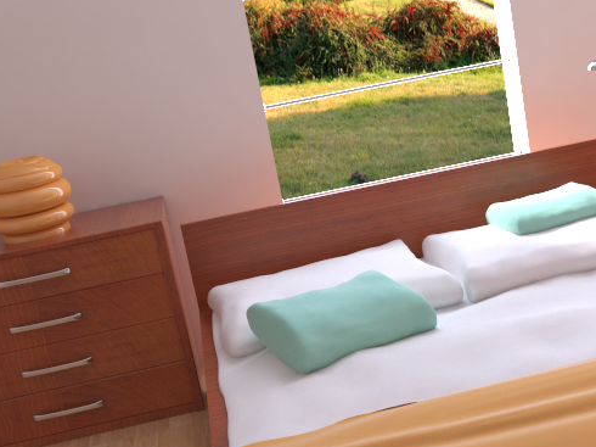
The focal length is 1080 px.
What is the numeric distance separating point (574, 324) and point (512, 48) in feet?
4.61

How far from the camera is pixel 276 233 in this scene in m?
3.48

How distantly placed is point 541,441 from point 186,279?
6.36 feet

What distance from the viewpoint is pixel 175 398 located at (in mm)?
3388

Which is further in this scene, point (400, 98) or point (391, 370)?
point (400, 98)

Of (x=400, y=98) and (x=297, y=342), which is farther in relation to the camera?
(x=400, y=98)

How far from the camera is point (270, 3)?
5.62 meters

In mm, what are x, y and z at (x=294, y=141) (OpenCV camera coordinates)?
(-14, -434, 5781)

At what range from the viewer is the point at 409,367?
2552 mm

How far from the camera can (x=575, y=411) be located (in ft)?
6.91

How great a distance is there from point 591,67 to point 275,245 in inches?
44.6

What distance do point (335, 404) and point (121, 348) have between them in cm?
110

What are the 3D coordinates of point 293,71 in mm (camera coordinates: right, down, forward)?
(-20, -799, 5706)

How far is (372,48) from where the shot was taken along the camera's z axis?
574 cm

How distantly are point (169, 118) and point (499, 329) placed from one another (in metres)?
1.46

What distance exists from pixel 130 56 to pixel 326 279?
1.02 metres

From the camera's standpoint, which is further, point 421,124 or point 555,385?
point 421,124

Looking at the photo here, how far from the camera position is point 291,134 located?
227 inches

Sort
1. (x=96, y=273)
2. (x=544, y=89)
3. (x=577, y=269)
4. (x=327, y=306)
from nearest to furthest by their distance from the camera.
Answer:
(x=327, y=306) → (x=577, y=269) → (x=96, y=273) → (x=544, y=89)

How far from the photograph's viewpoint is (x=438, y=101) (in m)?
5.82

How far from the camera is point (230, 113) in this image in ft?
11.9

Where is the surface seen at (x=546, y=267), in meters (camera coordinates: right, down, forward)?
(0.70, 0.12, 2.99)

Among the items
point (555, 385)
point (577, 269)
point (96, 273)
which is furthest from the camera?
point (96, 273)
